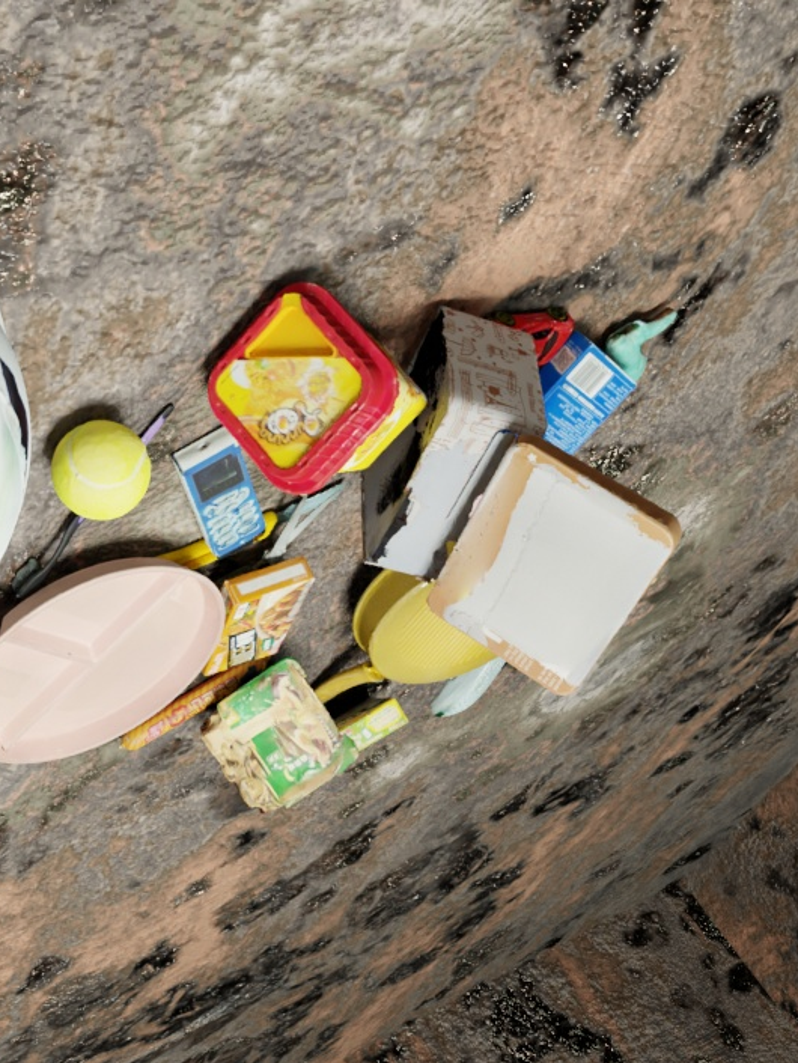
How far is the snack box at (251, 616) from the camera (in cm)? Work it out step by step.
Edge pixels: (305, 558), (204, 674)
True size parallel to the image plane ≈ 13.3 cm
Apparent size = sqrt((305 - 204)^2 + (674 - 558)^2) = 154 px
Focal length ≈ 1380 px
Distance from the camera = focal length * true size / apparent size = 1380 * 13.3 / 154 = 119.2 cm
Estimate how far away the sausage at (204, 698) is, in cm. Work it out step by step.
Edge pixels: (125, 749), (269, 656)
True size parallel to the image plane ≈ 16.0 cm
Apparent size = sqrt((269 - 125)^2 + (749 - 656)^2) = 171 px
Distance from the camera = focal length * true size / apparent size = 1380 * 16.0 / 171 = 129.1 cm
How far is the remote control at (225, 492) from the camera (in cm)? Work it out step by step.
Edge pixels: (200, 437), (241, 548)
True size parallel to the image plane ≈ 8.9 cm
Apparent size = sqrt((241 - 200)^2 + (548 - 437)^2) = 118 px
Distance from the camera = focal length * true size / apparent size = 1380 * 8.9 / 118 = 104.1 cm
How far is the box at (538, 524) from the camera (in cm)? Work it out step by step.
Edge pixels: (393, 443), (646, 590)
True size parallel to the image plane ≈ 21.6 cm
Apparent size = sqrt((646 - 393)^2 + (590 - 443)^2) = 293 px
Distance from the camera = focal length * true size / apparent size = 1380 * 21.6 / 293 = 101.7 cm
